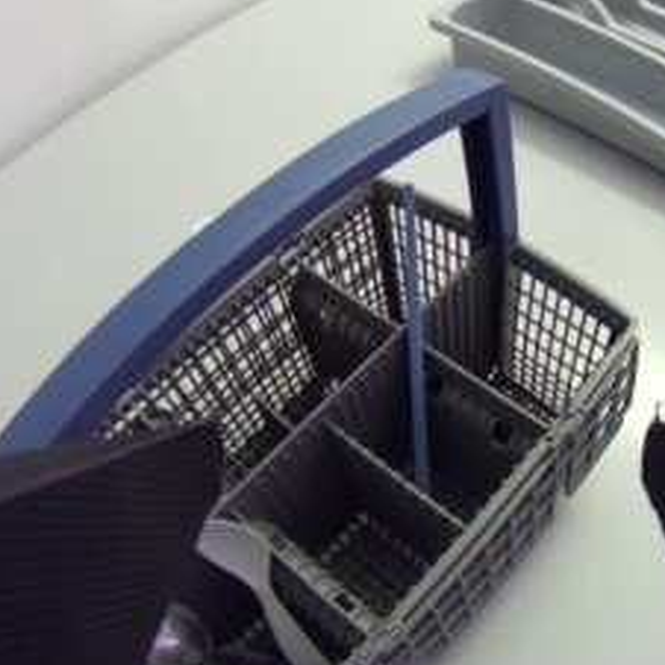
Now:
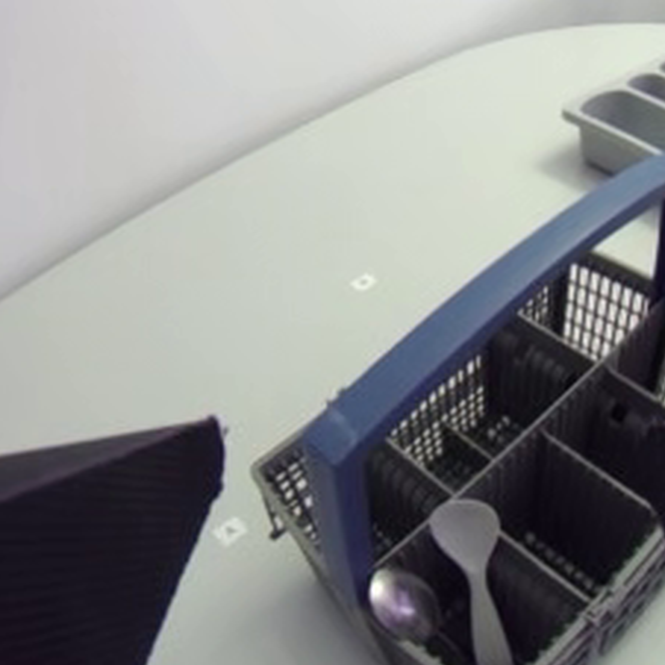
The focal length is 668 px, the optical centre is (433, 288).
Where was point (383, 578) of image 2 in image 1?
hidden
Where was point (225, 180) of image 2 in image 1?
[84, 123]
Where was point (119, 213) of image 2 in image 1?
out of view
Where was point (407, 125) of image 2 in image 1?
[275, 44]
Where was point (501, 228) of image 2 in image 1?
hidden
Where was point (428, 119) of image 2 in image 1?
[297, 36]
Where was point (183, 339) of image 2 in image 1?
[30, 304]
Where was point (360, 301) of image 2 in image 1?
hidden
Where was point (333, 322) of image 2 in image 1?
hidden
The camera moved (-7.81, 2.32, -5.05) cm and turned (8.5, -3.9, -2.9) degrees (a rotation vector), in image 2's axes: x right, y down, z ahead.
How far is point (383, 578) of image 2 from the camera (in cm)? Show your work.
Same point in image 1: hidden, so can't triangulate
Estimated depth ≈ 23.0 cm
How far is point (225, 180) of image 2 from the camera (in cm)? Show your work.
Same point in image 1: (84, 123)
Lens distortion: too large to triangulate
Estimated depth ≈ 67.8 cm
